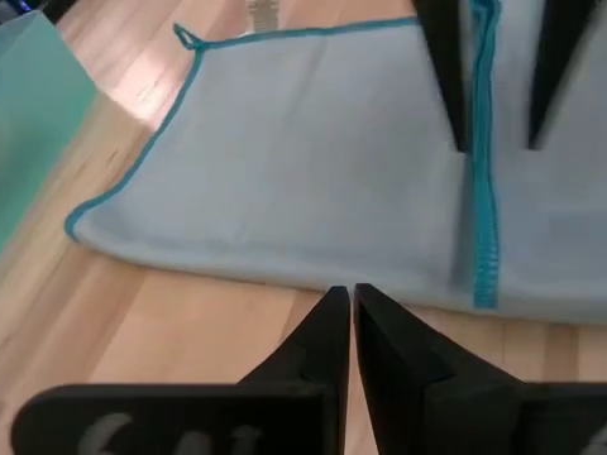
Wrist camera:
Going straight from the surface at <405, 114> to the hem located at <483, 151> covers 4.8 centimetres.
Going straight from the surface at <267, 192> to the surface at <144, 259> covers 7.2 centimetres.
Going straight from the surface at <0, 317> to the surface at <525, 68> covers 30.8 centimetres.
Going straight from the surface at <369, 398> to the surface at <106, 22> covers 51.4 centimetres.
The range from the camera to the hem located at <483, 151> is 16.3 centimetres.
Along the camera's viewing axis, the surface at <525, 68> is 18.3 centimetres out.
